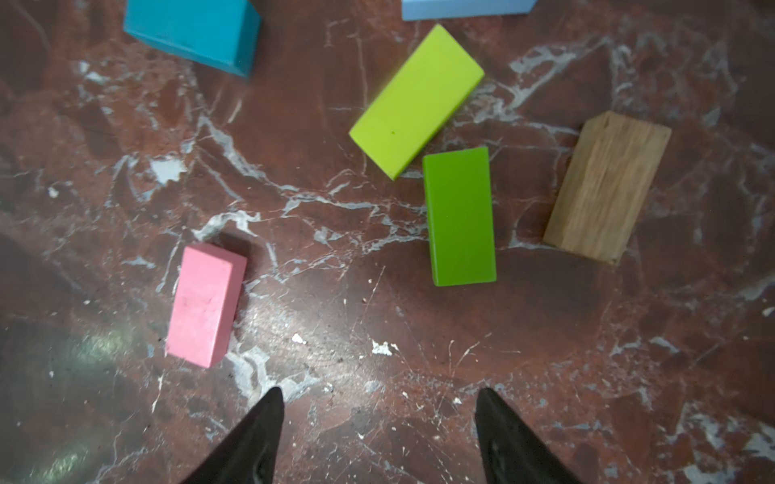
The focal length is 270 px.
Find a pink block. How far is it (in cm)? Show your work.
Pixel: (211, 268)
Edge pixels: (192, 362), (217, 247)
Span in the image = √((217 - 192)² + (362 - 247)²) = 118 px
Actual span ≈ 6.3 cm
Distance from the camera = focal length × actual span / span in the image = 270 × 6.3 / 118 = 14.4 cm
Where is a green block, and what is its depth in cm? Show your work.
Pixel: (432, 84)
Edge pixels: (390, 81), (442, 124)
Span in the image = √((442 - 390)² + (124 - 81)²) = 67 px
Actual span ≈ 3.1 cm
Distance from the camera = focal length × actual span / span in the image = 270 × 3.1 / 67 = 12.5 cm
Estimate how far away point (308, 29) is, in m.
0.141
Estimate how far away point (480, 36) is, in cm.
13.4
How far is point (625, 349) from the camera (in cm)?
14.5
